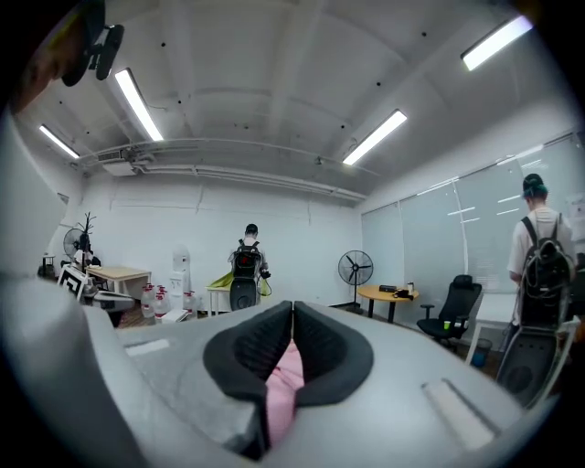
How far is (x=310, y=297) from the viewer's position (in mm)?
3052

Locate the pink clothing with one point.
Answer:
(287, 370)

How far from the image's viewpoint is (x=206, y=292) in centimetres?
243.6

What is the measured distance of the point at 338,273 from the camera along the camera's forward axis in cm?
330.9

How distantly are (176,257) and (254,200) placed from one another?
2.016 metres

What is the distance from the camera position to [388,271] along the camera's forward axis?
2486mm

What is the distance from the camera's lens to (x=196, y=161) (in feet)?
8.479

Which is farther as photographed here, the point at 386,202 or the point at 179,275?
the point at 386,202

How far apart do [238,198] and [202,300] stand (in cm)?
232.2

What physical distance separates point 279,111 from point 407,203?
9.892 ft

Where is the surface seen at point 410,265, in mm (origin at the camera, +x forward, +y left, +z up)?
(2027, -2144, -571)

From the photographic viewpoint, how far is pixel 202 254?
252.7cm

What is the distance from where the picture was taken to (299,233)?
3193 mm

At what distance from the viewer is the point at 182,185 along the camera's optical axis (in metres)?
2.570

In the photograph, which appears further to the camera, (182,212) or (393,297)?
(182,212)

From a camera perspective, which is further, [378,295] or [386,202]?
[386,202]

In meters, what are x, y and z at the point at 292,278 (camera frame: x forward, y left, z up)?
(2.993, 0.026, -0.988)

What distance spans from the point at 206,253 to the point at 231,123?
278.2 cm
